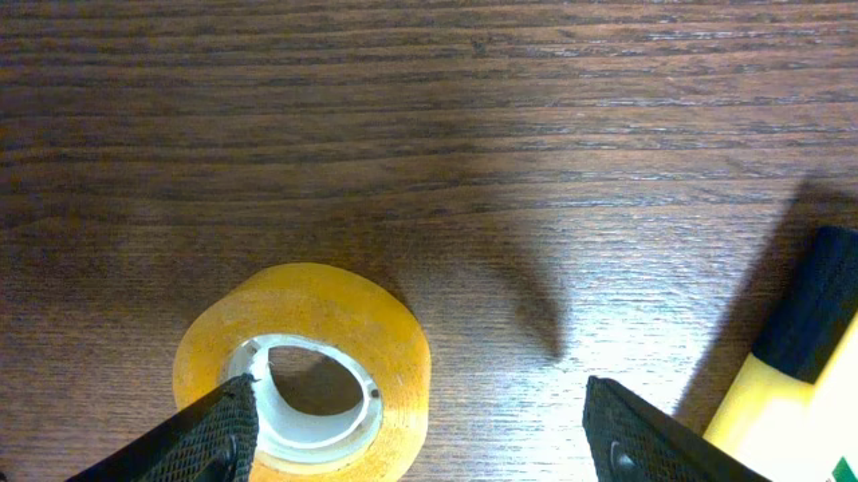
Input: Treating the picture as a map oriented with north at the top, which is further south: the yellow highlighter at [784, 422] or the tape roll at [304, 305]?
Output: the yellow highlighter
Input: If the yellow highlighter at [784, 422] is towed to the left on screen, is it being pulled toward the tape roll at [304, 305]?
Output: yes
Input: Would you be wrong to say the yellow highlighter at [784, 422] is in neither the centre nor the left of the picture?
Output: no
